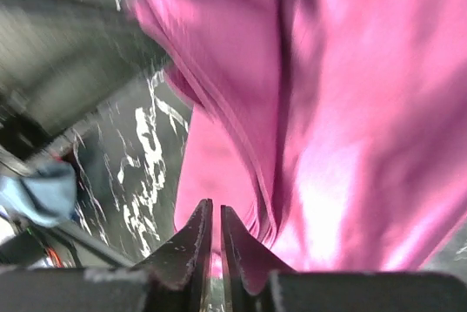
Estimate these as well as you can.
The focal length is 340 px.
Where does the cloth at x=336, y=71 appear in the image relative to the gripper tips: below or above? above
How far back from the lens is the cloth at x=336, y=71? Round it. 0.16 meters
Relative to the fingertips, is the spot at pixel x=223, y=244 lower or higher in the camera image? lower
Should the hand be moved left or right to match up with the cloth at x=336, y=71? right
